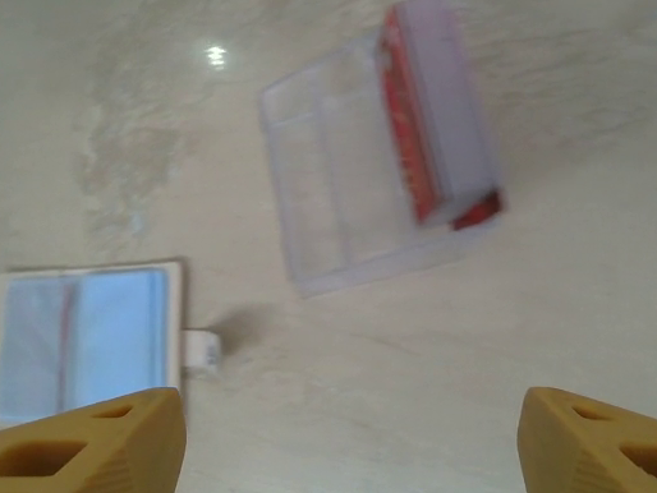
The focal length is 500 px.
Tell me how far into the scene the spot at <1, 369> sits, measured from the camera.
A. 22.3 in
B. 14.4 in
B
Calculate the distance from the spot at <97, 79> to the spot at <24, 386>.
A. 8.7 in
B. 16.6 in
A
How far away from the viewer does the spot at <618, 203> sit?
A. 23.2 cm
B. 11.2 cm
A
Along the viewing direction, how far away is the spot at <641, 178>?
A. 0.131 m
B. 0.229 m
B
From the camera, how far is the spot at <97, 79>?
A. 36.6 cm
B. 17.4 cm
A
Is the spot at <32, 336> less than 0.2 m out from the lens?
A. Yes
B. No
B
